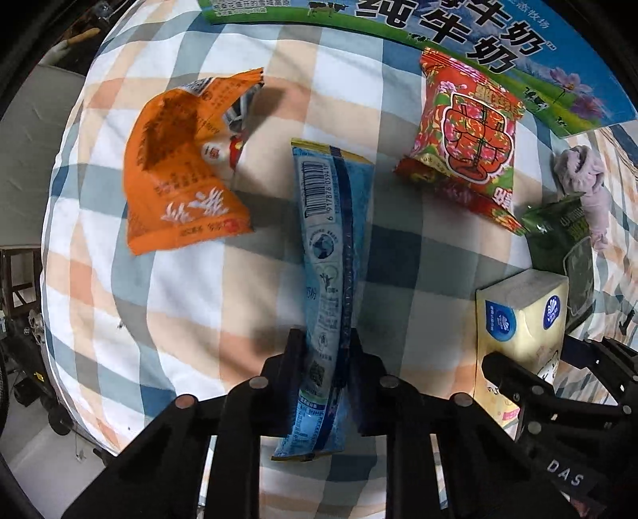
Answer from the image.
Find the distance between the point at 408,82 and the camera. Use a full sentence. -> From the viewpoint of this photo, the point at 408,82 is 105 mm away.
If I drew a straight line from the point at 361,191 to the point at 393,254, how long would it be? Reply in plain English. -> Straight-line distance, the point at 361,191 to the point at 393,254: 36 mm.
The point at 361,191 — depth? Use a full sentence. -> The range from the camera to the point at 361,191 is 93 mm.
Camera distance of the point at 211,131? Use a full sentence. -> From where the picture was taken, the point at 211,131 is about 92 mm away.
